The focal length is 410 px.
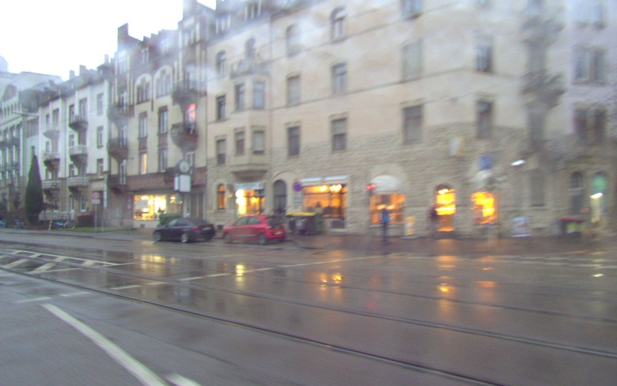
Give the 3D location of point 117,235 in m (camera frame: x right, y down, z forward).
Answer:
(-14.78, 3.23, 32.38)

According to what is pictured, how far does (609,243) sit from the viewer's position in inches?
695

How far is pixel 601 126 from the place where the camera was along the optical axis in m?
23.3

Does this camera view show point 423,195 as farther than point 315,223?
No

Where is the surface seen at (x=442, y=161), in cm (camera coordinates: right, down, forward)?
(704, -162, 2107)

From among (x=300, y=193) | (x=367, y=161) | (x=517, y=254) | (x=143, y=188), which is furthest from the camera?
(x=143, y=188)

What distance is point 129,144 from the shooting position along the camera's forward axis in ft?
137

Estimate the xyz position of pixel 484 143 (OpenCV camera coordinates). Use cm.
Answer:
(920, -252, 2092)

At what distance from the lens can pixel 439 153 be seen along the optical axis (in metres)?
21.2

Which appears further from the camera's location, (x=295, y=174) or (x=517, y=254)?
(x=295, y=174)

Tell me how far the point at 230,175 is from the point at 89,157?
23868mm

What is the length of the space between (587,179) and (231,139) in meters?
23.1

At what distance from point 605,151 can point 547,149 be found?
4.17 meters

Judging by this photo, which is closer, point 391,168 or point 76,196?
point 391,168

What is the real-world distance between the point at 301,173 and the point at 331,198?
5.11 m

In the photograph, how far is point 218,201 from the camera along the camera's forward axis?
33.1 meters

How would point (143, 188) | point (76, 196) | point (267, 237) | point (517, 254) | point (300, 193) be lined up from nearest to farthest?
point (517, 254) → point (267, 237) → point (300, 193) → point (143, 188) → point (76, 196)

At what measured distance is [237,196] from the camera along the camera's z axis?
3134 centimetres

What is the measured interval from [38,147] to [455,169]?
2281 inches

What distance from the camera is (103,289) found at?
33475mm

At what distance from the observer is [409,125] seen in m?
22.8

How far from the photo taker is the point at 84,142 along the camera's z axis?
158 ft

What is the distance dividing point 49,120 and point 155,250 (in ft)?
160
